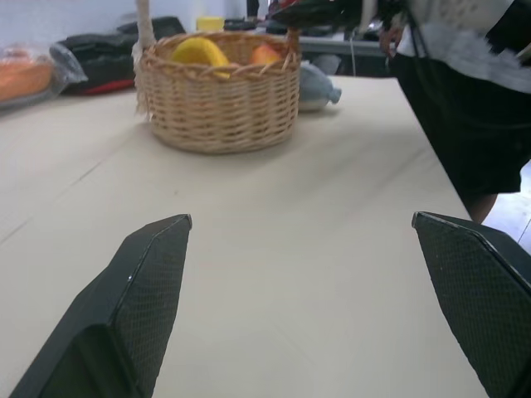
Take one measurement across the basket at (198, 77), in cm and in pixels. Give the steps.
Physical span ≈ 19.3 cm
Opposite edges: (136, 74), (298, 84)
Span in pixels = √((298 − 136)² + (84 − 74)²) = 162 px
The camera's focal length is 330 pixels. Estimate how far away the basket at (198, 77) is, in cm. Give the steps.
Depth = focal length × physical span / span in pixels = 330 × 19.3 / 162 = 39.3 cm
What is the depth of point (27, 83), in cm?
52.7
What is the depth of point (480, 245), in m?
0.071
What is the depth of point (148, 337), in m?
0.068
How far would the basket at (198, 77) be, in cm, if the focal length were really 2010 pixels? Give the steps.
Depth = focal length × physical span / span in pixels = 2010 × 19.3 / 162 = 239.5 cm
